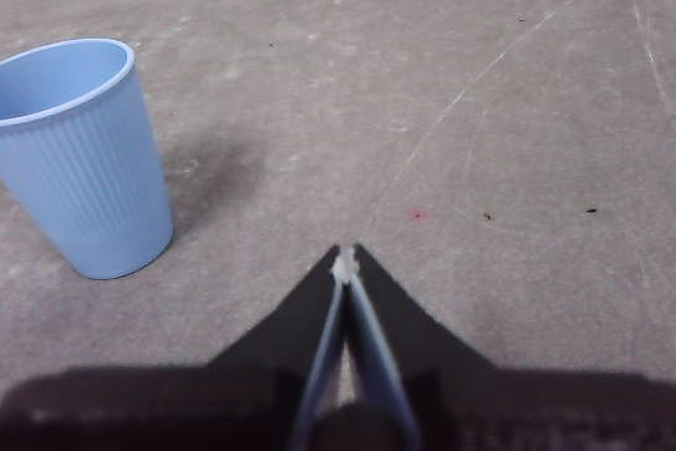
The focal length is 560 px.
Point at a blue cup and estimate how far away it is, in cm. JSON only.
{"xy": [56, 120], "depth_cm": 23.4}
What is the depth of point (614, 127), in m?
0.342
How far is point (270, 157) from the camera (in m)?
0.367
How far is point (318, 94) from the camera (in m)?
0.425
